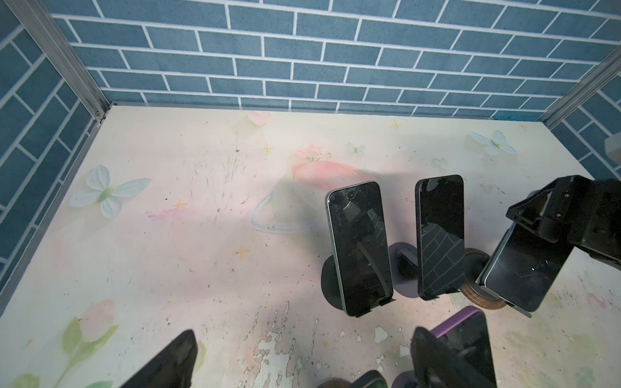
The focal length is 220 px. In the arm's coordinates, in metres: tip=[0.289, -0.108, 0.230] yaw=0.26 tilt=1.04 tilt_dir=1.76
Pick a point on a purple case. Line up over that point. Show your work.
Purple case: pixel (471, 339)
Going straight down, the gripper lands at: (277, 354)
Offset right in the image ≈ 0.151 m
Offset up in the image ≈ 0.005 m
Image right, in the arm's axes = (cos(yaw), sin(yaw)) = (cos(0.26), sin(0.26)) = (0.966, 0.257)
Image up, in the arm's axes = (-sin(yaw), cos(yaw)) = (-0.257, 0.966)
Move = offset right * image right + offset up * image up = 0.151 * (0.966, 0.257) + 0.005 * (-0.257, 0.966) = (0.145, 0.044) m
New position = tip + move = (0.289, -0.108) + (0.145, 0.044) = (0.434, -0.064) m
Distance to move = sqrt(0.145^2 + 0.044^2) = 0.152 m
Lined up already (within 0.02 m)? 0.152 >= 0.02, so no
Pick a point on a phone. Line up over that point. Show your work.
Phone: pixel (524, 268)
Going straight down, the gripper lands at: (277, 354)
Offset right in the image ≈ 0.311 m
Offset up in the image ≈ 0.085 m
Image right, in the arm's axes = (cos(yaw), sin(yaw)) = (cos(0.26), sin(0.26)) = (0.966, 0.257)
Image up, in the arm's axes = (-sin(yaw), cos(yaw)) = (-0.257, 0.966)
Move = offset right * image right + offset up * image up = 0.311 * (0.966, 0.257) + 0.085 * (-0.257, 0.966) = (0.279, 0.162) m
New position = tip + move = (0.289, -0.108) + (0.279, 0.162) = (0.568, 0.054) m
Distance to move = sqrt(0.279^2 + 0.162^2) = 0.323 m
Lined up already (within 0.02 m)? 0.323 >= 0.02, so no
